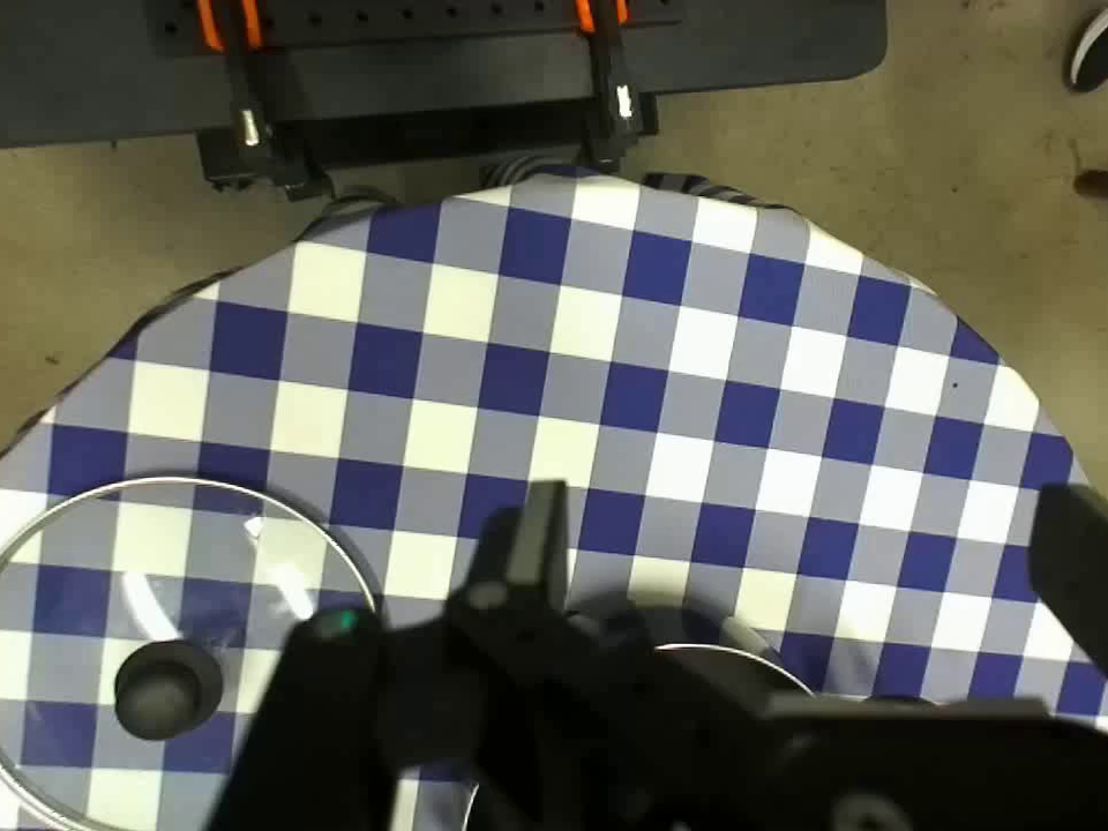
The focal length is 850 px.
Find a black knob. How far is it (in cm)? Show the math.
Position in the image: (166, 684)
Edges: (168, 642), (168, 738)
Apparent size = 738 - 642 = 96 px
Real size ~ 5.7 cm
Distance from the camera = focal length * real size / apparent size = 850 * 5.7 / 96 = 50.5 cm
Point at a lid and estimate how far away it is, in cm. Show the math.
Position in the image: (141, 598)
Edges: (16, 794), (256, 493)
Apparent size = sqrt((256 - 16)**2 + (794 - 493)**2) = 385 px
Real size ~ 23.9 cm
Distance from the camera = focal length * real size / apparent size = 850 * 23.9 / 385 = 52.8 cm
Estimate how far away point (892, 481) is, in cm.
60.9
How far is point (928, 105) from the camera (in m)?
1.311
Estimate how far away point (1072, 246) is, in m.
1.397
